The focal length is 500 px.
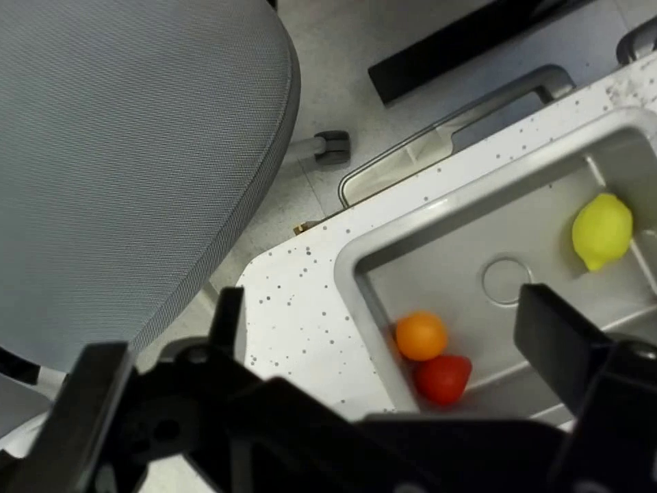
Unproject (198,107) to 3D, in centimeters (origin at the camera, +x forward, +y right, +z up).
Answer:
(47.9, -12.5, 13.4)

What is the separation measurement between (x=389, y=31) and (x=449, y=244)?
1.955 ft

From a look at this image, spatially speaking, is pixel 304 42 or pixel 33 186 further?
pixel 304 42

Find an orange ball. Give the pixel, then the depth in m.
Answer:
(421, 335), 0.400 m

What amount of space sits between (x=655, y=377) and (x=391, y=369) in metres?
0.274

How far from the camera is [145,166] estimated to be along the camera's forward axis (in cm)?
48.0

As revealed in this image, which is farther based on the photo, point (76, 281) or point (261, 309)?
point (76, 281)

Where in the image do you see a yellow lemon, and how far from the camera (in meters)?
[603,231], 0.386 meters

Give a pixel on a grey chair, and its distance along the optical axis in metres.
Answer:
(87, 157), 0.478 metres

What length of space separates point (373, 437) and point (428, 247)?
0.359 m

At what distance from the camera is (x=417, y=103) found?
89.2cm

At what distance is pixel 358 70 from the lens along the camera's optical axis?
899 millimetres

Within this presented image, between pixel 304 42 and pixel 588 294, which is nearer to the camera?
pixel 588 294

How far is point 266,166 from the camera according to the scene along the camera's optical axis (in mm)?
502

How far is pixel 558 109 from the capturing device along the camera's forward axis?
35.5cm

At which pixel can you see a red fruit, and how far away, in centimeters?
(443, 379), 39.2 centimeters

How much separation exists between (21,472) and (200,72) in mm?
454

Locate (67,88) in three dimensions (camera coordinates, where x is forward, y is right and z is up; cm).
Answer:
(47.2, -25.3, 15.3)

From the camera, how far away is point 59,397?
97 mm

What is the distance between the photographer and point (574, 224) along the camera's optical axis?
1.337 ft

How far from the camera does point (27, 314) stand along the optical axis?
1.677 ft
